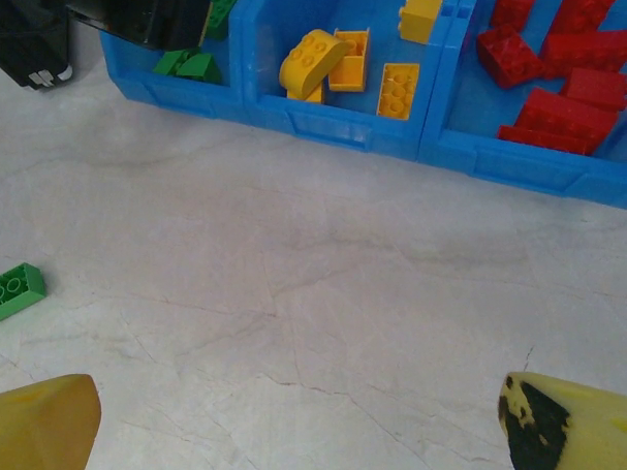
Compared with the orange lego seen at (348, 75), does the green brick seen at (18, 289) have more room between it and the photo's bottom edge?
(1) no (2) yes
1
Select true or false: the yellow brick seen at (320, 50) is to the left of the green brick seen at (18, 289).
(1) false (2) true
1
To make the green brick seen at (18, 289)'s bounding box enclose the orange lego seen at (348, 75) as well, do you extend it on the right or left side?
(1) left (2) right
2
